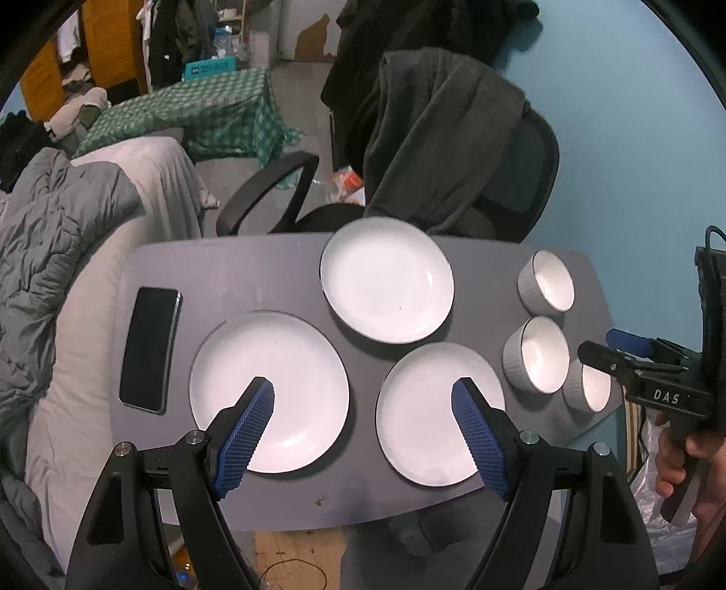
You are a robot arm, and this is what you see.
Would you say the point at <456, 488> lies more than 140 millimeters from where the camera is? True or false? True
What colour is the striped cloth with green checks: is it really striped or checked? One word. Checked
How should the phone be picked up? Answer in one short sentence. Grip it gently by its edges to avoid pressing on the screen.
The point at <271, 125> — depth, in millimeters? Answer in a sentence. The depth is 1054 millimeters.
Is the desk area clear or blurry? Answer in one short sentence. The desk area is clear and evenly lit.
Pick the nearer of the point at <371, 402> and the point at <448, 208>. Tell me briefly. Going with the point at <371, 402>.
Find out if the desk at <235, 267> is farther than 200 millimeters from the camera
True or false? True
